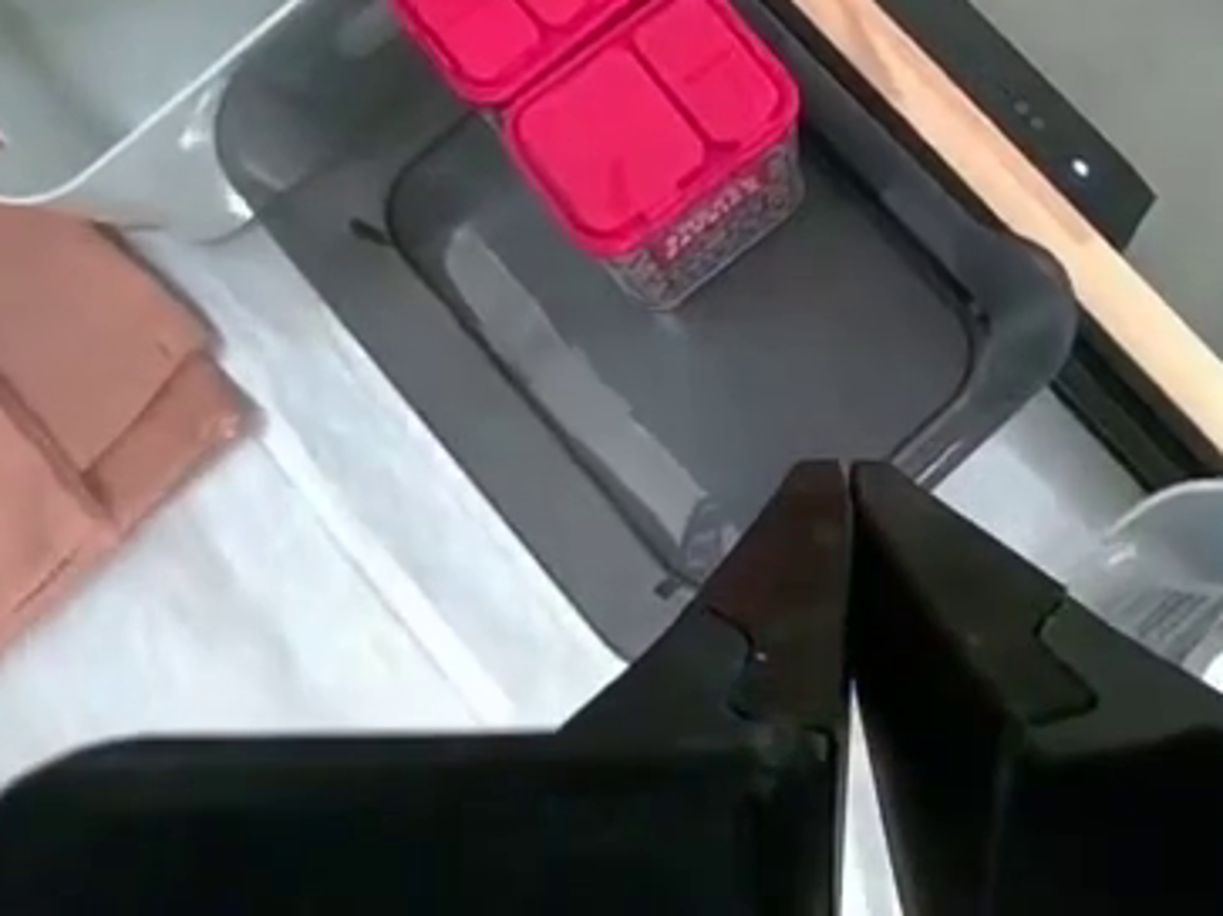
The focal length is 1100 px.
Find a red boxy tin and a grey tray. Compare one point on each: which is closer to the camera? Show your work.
Red boxy tin: at (651, 136), depth ≈ 26.2 cm
Grey tray: at (860, 348), depth ≈ 33.7 cm
Depths: 26.2 < 33.7
Closer to the camera: red boxy tin
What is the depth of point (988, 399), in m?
0.320
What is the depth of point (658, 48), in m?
0.266
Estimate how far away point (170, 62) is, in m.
0.366
